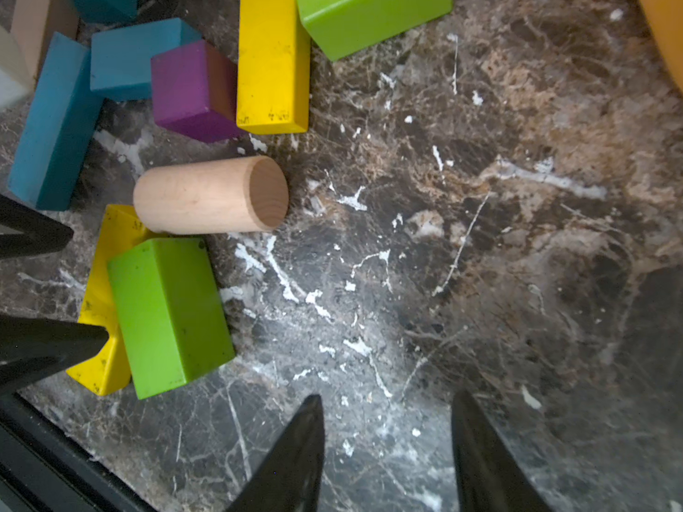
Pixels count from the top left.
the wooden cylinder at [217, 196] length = 6.6 cm
